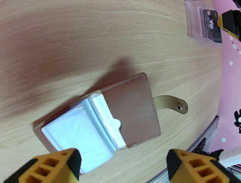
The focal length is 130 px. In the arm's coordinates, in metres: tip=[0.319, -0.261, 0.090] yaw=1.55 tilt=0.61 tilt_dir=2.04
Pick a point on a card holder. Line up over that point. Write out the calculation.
Card holder: at (132, 111)
Where the gripper would land: (92, 124)
Error right in the image ≈ 0.050 m
Error up in the image ≈ 0.012 m
Image right, in the arm's axes = (cos(yaw), sin(yaw)) = (cos(1.55), sin(1.55)) = (0.021, 1.000)
Image up, in the arm's axes = (-sin(yaw), cos(yaw)) = (-1.000, 0.021)
Move = error right * image right + error up * image up = 0.050 * (0.021, 1.000) + 0.012 * (-1.000, 0.021) = (-0.011, 0.050) m
Goal = tip + move = (0.319, -0.261) + (-0.011, 0.050) = (0.308, -0.211) m
Length of the move = sqrt((-0.011)^2 + 0.050^2) = 0.051 m
Lined up to begin with (within 0.02 m)? 0.051 >= 0.02, so no
